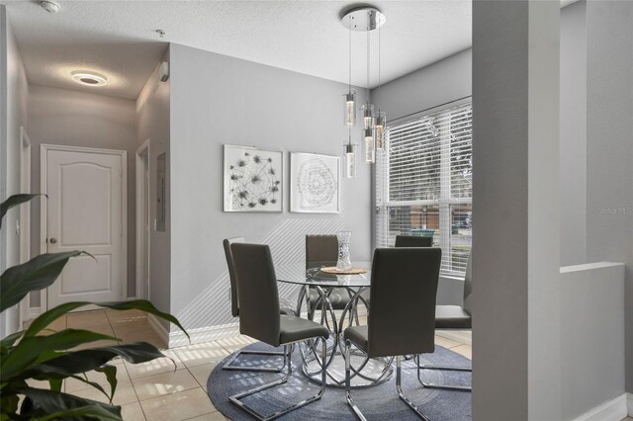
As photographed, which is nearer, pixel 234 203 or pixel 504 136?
pixel 504 136

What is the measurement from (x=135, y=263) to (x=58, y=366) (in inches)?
202

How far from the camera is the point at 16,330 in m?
3.66

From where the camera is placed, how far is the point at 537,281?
1385 millimetres

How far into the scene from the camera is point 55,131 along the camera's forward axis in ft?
16.6

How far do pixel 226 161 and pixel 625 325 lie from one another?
11.0 feet

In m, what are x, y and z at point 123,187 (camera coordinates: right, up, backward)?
(-2.65, 0.32, -5.48)

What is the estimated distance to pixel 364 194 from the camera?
5004 mm

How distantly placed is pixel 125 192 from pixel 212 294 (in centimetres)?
250

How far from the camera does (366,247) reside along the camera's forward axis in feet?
16.4

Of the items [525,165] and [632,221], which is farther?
[632,221]

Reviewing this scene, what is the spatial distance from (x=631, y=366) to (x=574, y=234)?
1047 millimetres

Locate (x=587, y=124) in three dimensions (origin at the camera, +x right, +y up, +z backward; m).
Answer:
(1.65, 0.52, -2.42)

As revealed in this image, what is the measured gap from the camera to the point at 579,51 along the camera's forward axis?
2990 mm

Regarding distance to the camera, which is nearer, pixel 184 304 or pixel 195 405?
pixel 195 405

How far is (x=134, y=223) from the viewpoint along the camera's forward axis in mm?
5562

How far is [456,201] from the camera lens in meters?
3.91

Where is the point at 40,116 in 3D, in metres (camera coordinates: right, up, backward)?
(-3.43, 1.17, -4.96)

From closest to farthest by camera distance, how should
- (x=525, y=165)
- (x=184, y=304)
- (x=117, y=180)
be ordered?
(x=525, y=165) < (x=184, y=304) < (x=117, y=180)

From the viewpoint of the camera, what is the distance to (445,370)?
9.88 ft

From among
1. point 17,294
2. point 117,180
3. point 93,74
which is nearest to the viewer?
point 17,294

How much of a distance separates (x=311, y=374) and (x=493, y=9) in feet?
8.21

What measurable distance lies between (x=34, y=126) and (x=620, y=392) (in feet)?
20.3
